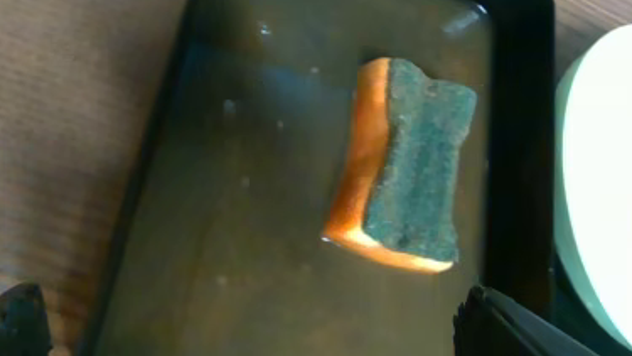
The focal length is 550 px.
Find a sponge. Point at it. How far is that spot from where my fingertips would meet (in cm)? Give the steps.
Where the fingertips would meet: pixel (249, 315), depth ≈ 9.5 cm
Sponge: pixel (390, 220), depth ≈ 23.2 cm
Forward = object depth - fingertip depth = 23.2 - 9.5 = 13.7 cm
Right of the fingertips ≈ 5.8 cm
Down from the fingertips ≈ 0.8 cm
Distance = sqrt(forward^2 + right^2 + down^2) = sqrt(13.7^2 + 5.8^2 + 0.8^2) = 14.9 cm
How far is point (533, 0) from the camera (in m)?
0.293
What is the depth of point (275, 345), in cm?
22.8
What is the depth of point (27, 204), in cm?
21.4
